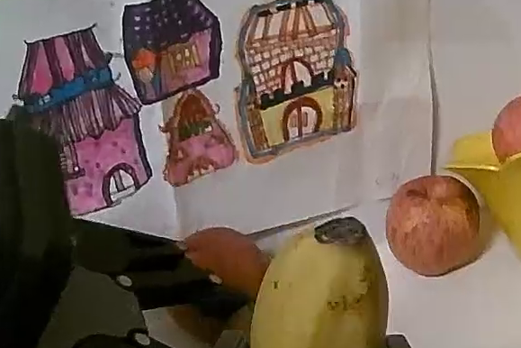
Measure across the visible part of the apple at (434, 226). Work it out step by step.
Actual size: about 6.5 cm
Edge pixels: (416, 178), (451, 271)
Size in the image = sqrt((451 - 416)^2 + (271 - 178)^2) = 99 px
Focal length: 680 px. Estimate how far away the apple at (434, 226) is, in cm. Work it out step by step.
Depth = focal length * actual size / size in the image = 680 * 6.5 / 99 = 44.6 cm
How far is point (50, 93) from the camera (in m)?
0.37
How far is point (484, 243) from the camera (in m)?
0.47
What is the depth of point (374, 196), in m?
0.48
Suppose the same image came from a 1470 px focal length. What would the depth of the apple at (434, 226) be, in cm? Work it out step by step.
Depth = focal length * actual size / size in the image = 1470 * 6.5 / 99 = 96.5 cm
